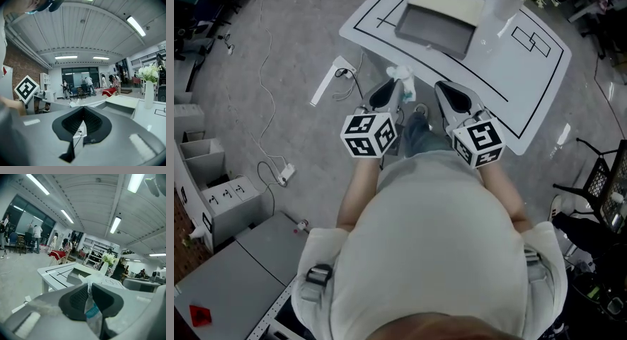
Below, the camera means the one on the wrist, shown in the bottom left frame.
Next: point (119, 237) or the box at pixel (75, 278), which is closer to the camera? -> the box at pixel (75, 278)
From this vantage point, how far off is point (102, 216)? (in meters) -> around 1.787 m
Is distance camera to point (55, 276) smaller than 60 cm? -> yes
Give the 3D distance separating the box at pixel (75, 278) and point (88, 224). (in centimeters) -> around 349.6 cm
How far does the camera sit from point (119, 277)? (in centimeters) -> around 197.2 cm
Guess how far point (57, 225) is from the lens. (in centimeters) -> around 342.9 cm
